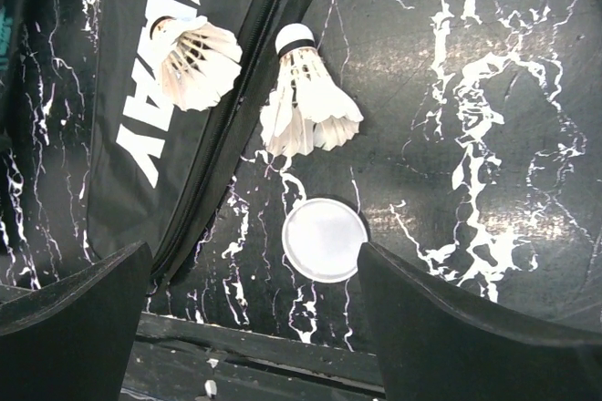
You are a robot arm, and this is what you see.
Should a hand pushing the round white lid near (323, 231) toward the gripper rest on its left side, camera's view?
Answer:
no
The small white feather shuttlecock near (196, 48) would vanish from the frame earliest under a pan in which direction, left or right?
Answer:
right
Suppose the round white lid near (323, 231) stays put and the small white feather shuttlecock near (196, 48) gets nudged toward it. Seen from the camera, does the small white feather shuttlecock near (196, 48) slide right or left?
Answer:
right
